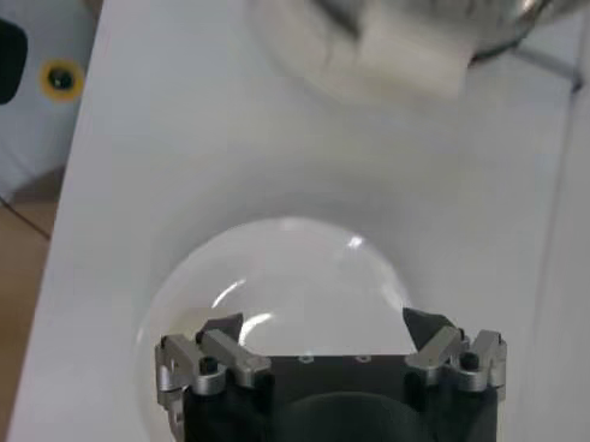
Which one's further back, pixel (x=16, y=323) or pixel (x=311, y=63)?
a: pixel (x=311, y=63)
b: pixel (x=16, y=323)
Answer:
b
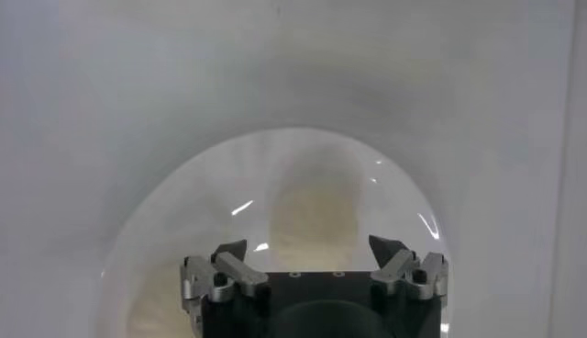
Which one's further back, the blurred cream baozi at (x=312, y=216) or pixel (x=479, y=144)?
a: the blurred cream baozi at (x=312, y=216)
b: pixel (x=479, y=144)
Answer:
b
